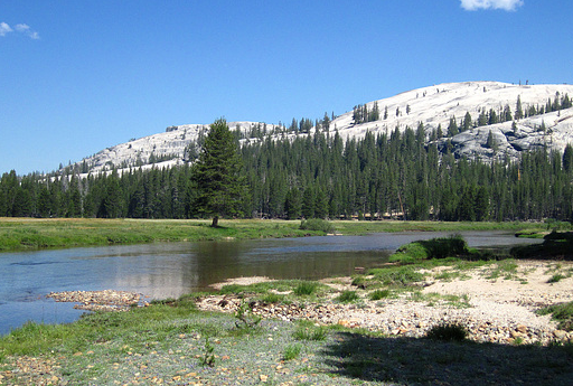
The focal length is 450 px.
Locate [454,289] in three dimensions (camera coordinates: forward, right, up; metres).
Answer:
(21.73, 8.11, -4.64)

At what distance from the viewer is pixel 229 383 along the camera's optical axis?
945 centimetres

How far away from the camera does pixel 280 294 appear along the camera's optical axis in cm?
2139

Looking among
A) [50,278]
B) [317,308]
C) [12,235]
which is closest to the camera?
[317,308]

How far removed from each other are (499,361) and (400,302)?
8855mm

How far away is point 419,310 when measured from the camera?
17.4m

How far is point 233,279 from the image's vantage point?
29222 mm

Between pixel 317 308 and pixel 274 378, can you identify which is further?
pixel 317 308

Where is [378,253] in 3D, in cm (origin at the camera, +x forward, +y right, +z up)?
(4690, 959, -628)

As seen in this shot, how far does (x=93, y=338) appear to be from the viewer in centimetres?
1355

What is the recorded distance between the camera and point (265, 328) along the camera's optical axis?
14514mm

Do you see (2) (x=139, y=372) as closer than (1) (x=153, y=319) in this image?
Yes

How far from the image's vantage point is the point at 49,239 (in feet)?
167

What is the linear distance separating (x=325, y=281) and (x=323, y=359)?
16.8 metres

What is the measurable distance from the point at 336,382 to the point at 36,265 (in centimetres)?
3219

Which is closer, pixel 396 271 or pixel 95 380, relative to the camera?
pixel 95 380

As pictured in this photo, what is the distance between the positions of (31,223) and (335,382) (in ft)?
232

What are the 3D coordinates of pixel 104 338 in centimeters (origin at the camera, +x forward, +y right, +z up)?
(1354, -540, -433)

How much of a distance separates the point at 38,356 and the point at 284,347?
6.37 meters

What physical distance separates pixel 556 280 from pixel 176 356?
1737 centimetres

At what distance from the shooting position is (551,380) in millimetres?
8953

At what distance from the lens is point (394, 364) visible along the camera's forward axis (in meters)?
10.4

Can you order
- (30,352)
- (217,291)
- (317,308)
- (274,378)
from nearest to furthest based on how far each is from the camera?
(274,378) → (30,352) → (317,308) → (217,291)
